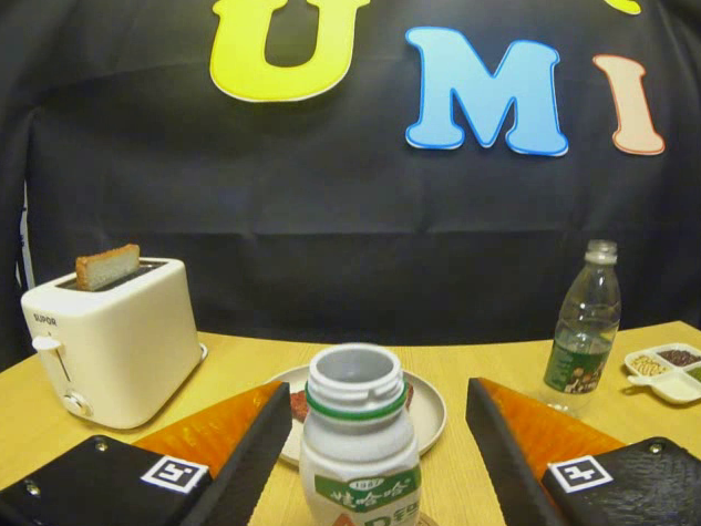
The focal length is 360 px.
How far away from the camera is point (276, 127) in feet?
1.892

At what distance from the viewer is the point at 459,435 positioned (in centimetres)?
31.6

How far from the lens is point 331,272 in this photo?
0.618 meters

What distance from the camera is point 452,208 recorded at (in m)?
0.598

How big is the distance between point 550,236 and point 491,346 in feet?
0.883

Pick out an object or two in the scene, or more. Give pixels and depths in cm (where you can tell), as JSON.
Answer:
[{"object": "divided snack dish", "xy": [679, 371], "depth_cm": 30.5}, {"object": "white toaster", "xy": [111, 352], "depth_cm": 27.9}, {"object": "clear water bottle", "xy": [586, 330]}, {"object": "plate", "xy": [428, 414], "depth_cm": 34.8}]

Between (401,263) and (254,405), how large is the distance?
1.663 ft

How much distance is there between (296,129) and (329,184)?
0.127 meters

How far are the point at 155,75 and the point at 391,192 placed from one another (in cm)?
54.5

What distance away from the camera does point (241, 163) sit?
587 mm

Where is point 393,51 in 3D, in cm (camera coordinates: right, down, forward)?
(6.9, -44.2, 55.5)

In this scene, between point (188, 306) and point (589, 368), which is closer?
point (589, 368)

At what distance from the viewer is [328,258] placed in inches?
24.15

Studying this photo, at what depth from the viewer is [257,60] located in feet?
1.813

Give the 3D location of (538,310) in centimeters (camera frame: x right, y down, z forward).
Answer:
(36.0, 11.1, 62.9)

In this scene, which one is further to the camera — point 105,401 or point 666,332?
point 666,332

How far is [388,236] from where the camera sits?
607mm

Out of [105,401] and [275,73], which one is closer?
[105,401]
